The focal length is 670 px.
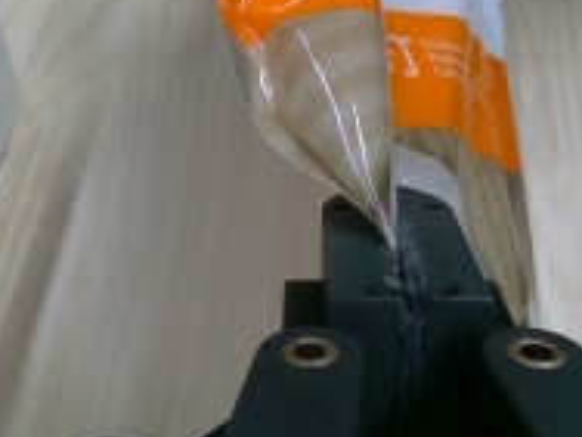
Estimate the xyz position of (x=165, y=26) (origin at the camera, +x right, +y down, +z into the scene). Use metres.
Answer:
(-0.049, -0.076, 0.268)

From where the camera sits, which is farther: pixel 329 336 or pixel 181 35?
pixel 181 35

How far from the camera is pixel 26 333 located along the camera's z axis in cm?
20.0

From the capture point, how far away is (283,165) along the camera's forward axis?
9.14 inches

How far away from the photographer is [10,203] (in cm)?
22.3

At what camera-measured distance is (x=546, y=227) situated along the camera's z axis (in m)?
0.219

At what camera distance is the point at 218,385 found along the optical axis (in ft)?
0.629

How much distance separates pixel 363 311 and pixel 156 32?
8.33 inches

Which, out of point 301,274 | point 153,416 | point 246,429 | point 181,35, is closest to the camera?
point 246,429

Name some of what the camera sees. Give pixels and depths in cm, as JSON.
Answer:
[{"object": "bag", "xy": [317, 17], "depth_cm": 10.7}]

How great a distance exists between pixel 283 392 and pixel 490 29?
13.9 centimetres

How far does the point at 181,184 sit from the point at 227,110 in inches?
1.41

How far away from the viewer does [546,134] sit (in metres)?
0.240

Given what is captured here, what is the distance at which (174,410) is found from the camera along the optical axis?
7.40 inches

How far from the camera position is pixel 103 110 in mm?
245

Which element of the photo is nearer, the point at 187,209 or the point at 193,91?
the point at 187,209

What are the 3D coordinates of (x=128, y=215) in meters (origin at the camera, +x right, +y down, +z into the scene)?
(-0.052, -0.001, 0.221)

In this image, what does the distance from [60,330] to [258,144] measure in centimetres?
8.9
